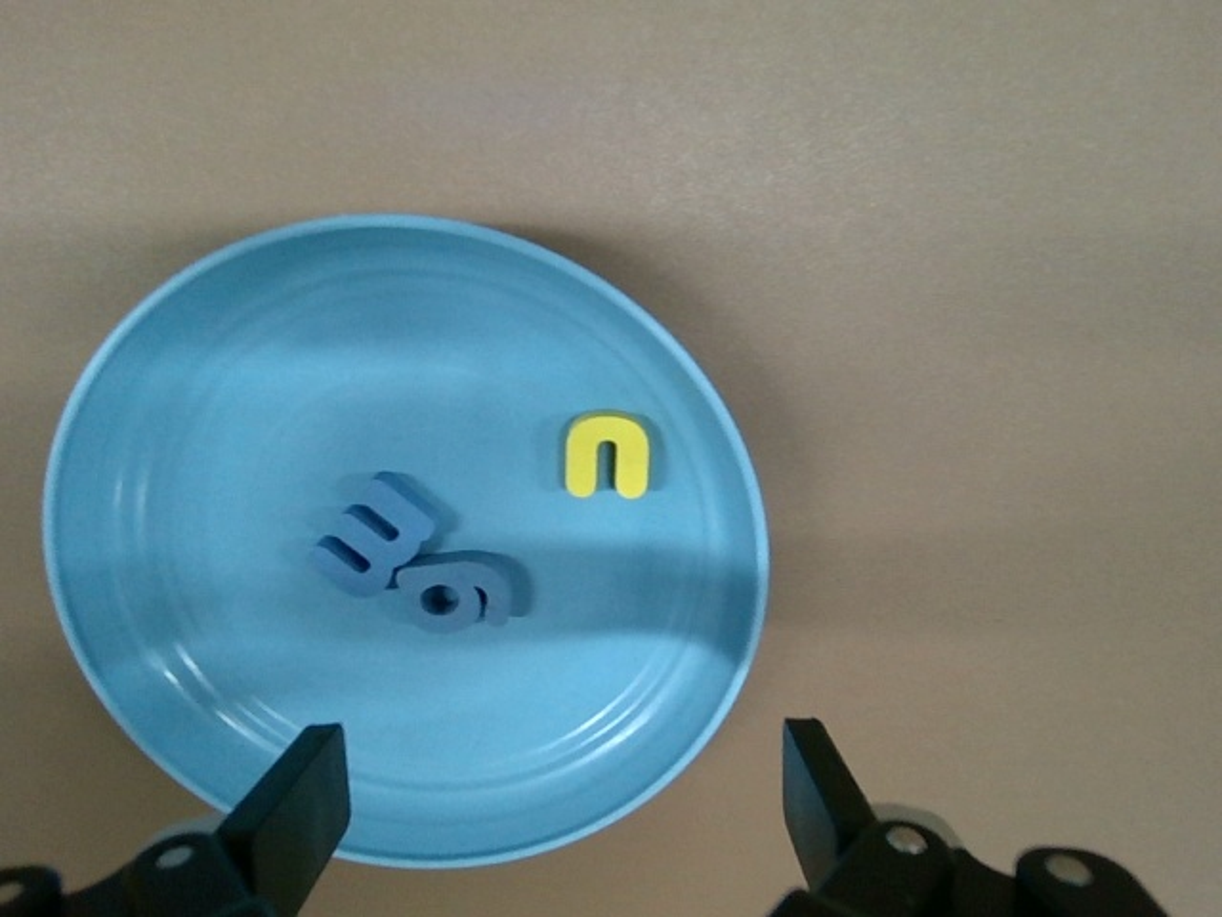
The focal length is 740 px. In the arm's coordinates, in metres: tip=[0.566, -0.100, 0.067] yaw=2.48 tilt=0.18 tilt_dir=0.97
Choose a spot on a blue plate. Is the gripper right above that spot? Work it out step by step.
Blue plate: at (325, 354)
Where the gripper would land: (574, 591)
Gap right in the picture ≈ -0.067 m
Gap up in the picture ≈ 0.075 m
Picture right, in the arm's axes = (cos(yaw), sin(yaw)) = (cos(2.48), sin(2.48)) = (-0.789, 0.614)
Picture up, in the arm's axes = (-sin(yaw), cos(yaw)) = (-0.614, -0.789)
Move = gap right · picture right + gap up · picture up = -0.067 · (-0.789, 0.614) + 0.075 · (-0.614, -0.789) = (0.007, -0.100) m
Target = tip + move = (0.566, -0.100) + (0.007, -0.100) = (0.573, -0.200) m
Length of the move = √(0.007² + (-0.100)²) = 0.100 m
Lined up (within 0.02 m)? 0.100 ≥ 0.02, so no
